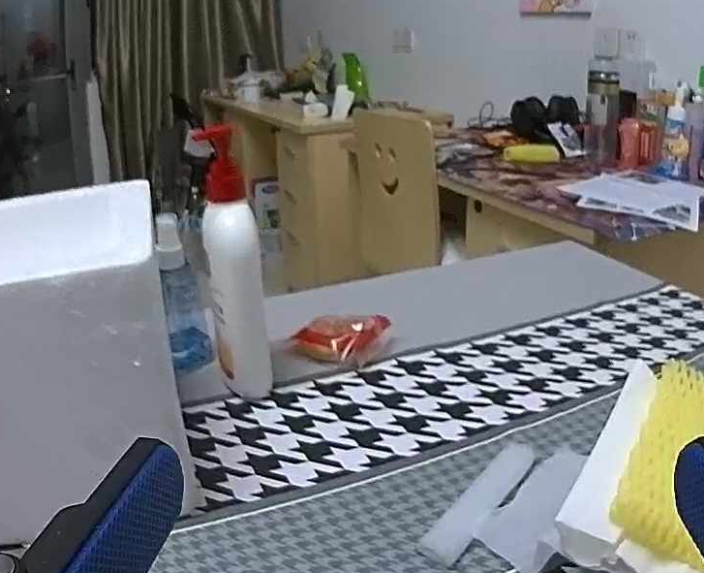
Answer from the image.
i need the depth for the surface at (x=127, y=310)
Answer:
27.0 cm.
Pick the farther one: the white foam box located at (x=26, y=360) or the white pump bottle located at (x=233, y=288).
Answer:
The white pump bottle.
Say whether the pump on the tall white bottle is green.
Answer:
No, it is red
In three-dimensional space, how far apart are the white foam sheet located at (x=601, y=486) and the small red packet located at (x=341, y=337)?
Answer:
28.6 cm.
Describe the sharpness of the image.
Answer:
Somewhat soft and grainy
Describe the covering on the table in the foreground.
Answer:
The table has a grey cover with a black-and-white houndstooth band.
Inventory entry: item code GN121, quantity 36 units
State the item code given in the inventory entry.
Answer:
GN121
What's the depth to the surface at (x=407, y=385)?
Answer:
46.0 cm.
